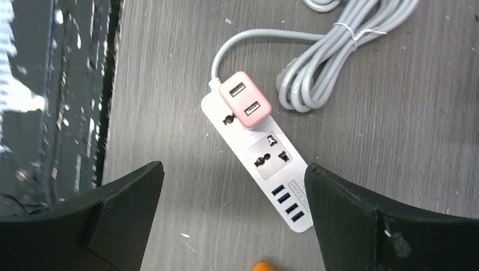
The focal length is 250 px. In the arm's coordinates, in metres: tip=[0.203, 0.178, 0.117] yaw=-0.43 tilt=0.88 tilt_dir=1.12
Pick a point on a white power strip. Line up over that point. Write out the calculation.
White power strip: at (266, 153)
Where the gripper would land: (230, 156)
Offset right in the image ≈ 0.035 m
Offset up in the image ≈ 0.004 m
Image right, in the arm's axes = (cos(yaw), sin(yaw)) = (cos(-0.43), sin(-0.43)) = (0.909, -0.417)
Image up, in the arm's axes = (-sin(yaw), cos(yaw)) = (0.417, 0.909)
Move = offset right * image right + offset up * image up = 0.035 * (0.909, -0.417) + 0.004 * (0.417, 0.909) = (0.033, -0.011) m
New position = tip + move = (0.203, 0.178) + (0.033, -0.011) = (0.236, 0.167) m
Length of the move = sqrt(0.033^2 + (-0.011)^2) = 0.035 m
Lined up already (within 0.02 m)? 0.035 >= 0.02, so no
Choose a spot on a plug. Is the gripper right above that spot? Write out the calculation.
Plug: at (247, 101)
Where the gripper would land: (230, 156)
Offset right in the image ≈ 0.012 m
Offset up in the image ≈ 0.045 m
Image right, in the arm's axes = (cos(yaw), sin(yaw)) = (cos(-0.43), sin(-0.43)) = (0.909, -0.417)
Image up, in the arm's axes = (-sin(yaw), cos(yaw)) = (0.417, 0.909)
Move = offset right * image right + offset up * image up = 0.012 * (0.909, -0.417) + 0.045 * (0.417, 0.909) = (0.030, 0.036) m
New position = tip + move = (0.203, 0.178) + (0.030, 0.036) = (0.233, 0.214) m
Length of the move = sqrt(0.030^2 + 0.036^2) = 0.047 m
Lined up (within 0.02 m)? 0.047 >= 0.02, so no
